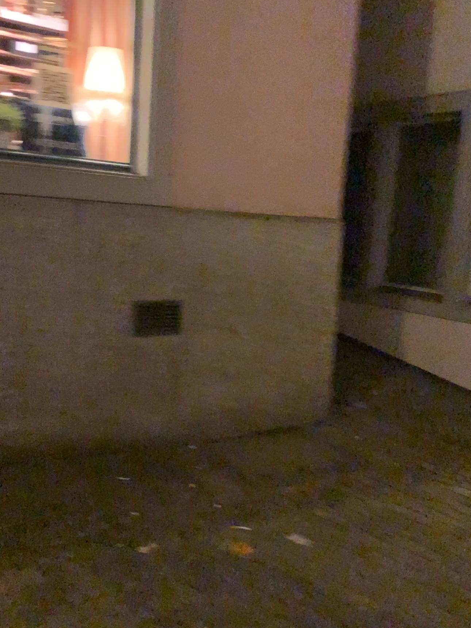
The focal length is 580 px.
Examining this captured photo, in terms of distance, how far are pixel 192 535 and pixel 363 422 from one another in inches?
77.0

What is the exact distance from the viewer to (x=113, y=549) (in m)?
2.33

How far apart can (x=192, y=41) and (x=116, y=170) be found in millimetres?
820

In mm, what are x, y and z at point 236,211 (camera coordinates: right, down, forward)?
(9, -608, 3449)

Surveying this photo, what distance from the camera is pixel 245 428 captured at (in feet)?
12.1

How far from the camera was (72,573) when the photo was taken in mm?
2140

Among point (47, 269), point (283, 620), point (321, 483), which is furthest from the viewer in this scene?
point (321, 483)

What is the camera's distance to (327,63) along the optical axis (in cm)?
361

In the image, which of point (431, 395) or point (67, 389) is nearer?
point (67, 389)

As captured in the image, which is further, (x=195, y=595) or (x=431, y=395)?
(x=431, y=395)

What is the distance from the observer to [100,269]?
3.06 meters

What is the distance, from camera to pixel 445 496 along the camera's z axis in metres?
3.20

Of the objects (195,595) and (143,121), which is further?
(143,121)

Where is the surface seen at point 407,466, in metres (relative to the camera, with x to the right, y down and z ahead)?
(1.03, 0.92, 3.53)

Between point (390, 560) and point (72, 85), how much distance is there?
2799 mm

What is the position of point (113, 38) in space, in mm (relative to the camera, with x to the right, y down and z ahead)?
(-697, -1573, 3298)

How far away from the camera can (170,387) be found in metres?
3.37

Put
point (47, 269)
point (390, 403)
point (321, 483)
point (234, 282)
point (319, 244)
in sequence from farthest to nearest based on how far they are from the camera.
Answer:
point (390, 403)
point (319, 244)
point (234, 282)
point (321, 483)
point (47, 269)

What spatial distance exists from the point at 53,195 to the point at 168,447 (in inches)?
60.4

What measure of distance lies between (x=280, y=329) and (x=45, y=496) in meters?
1.71

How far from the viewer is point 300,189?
12.0ft

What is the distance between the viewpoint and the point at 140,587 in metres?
2.11

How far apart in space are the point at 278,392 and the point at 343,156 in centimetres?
160
